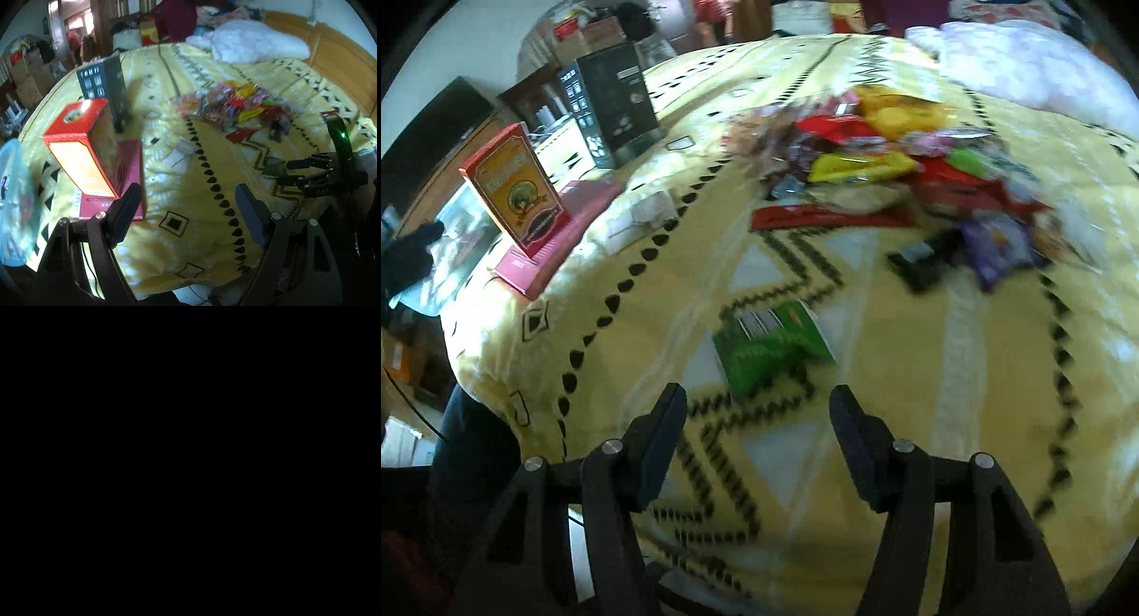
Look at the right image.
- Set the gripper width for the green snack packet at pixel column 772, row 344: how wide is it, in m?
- 0.04 metres
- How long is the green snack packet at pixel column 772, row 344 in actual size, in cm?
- 5 centimetres
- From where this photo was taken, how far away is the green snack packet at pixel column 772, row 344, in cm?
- 13 centimetres
